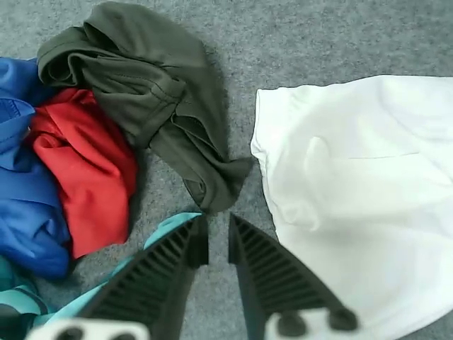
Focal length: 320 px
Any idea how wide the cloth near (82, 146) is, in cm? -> roughly 7 centimetres
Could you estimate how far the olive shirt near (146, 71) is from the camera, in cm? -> roughly 24 centimetres
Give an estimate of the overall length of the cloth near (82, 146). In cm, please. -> roughly 15 centimetres
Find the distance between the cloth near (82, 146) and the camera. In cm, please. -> roughly 25 centimetres
